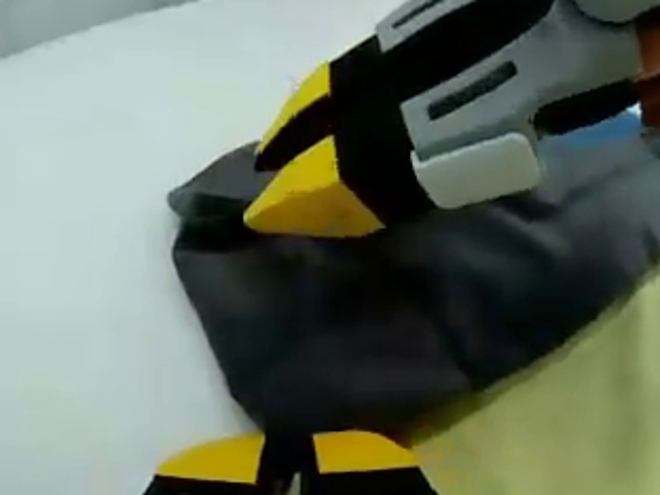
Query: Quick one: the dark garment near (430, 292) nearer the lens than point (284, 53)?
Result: yes
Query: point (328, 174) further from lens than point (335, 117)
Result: no
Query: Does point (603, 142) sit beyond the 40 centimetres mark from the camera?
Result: no
